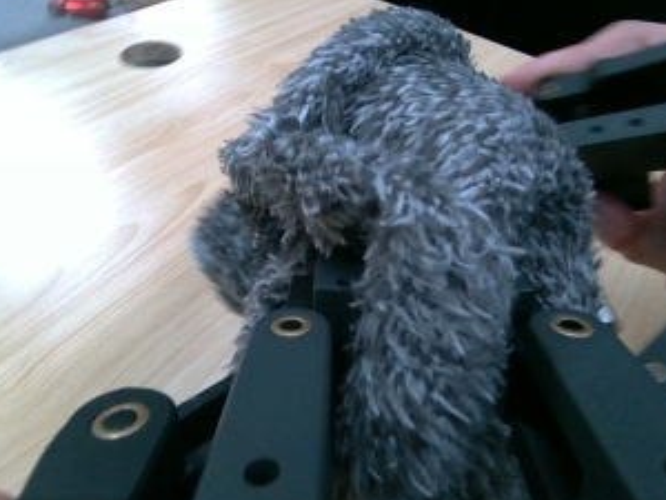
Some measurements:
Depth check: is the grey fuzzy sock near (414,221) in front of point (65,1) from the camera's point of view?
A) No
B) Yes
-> B
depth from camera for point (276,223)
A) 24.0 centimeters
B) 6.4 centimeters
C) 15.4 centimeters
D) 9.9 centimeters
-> D
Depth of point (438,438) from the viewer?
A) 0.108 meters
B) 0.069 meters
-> B
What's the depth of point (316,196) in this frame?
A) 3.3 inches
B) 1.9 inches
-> A
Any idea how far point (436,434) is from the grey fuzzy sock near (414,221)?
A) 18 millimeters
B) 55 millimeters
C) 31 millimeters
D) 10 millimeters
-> C
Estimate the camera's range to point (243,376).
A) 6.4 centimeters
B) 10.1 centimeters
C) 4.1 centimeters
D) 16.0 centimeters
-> A
